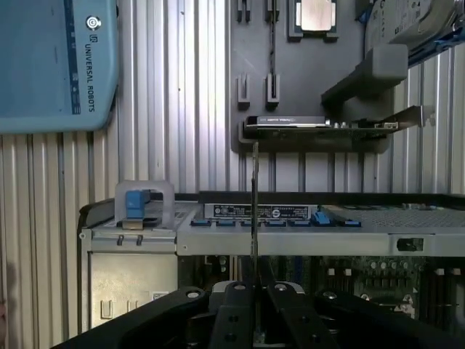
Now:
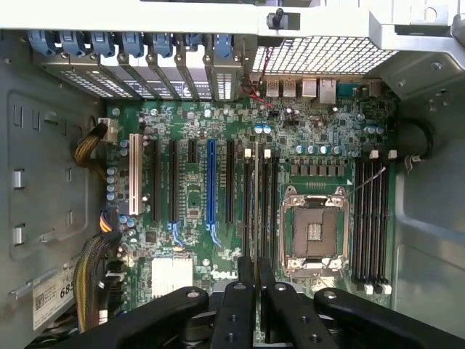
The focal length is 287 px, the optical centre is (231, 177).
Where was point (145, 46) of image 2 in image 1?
hidden
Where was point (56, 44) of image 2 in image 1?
hidden
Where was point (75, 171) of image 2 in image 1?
hidden
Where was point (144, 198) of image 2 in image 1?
hidden
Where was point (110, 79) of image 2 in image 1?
hidden
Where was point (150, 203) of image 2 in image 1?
hidden
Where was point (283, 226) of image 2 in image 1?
hidden
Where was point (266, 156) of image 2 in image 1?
[347, 275]
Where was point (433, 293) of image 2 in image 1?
out of view
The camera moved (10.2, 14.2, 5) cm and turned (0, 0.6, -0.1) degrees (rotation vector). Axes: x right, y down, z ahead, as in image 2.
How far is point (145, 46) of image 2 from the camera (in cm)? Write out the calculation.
In image 1: hidden, so can't triangulate
Estimated depth ≈ 20.2 cm
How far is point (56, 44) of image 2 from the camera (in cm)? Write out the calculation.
In image 1: hidden, so can't triangulate
Estimated depth ≈ 19.9 cm
